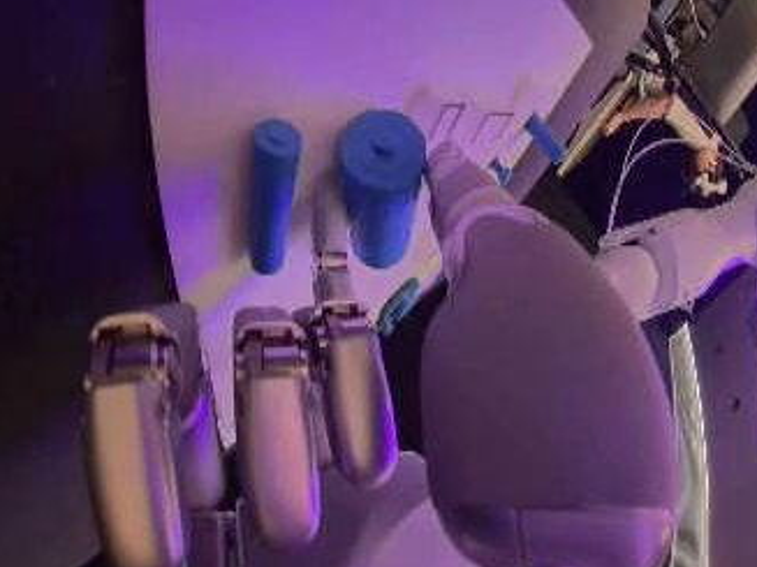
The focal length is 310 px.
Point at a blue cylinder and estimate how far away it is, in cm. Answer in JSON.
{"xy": [276, 144], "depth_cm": 8.1}
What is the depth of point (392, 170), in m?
0.111
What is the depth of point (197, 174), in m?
0.080
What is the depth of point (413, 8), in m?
0.096
